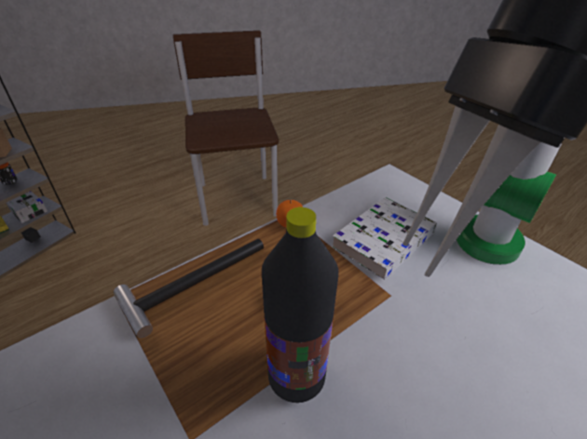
How much further from the camera does the hammer at x=176, y=287 appear to be than the bottle at x=298, y=309 (mm)? Say it as you would aloud. two hundred seventy-three millimetres
What's the z-distance of the book at x=382, y=237 from the camera (mm)? Say it as you would aloud. seven hundred seventy millimetres
Along the viewing direction, how far away is point x=522, y=168 (mm)? Say it as you would aloud. six hundred fifty-eight millimetres
What's the depth to point x=517, y=143 (mm)? Say it as you would aloud. two hundred thirteen millimetres
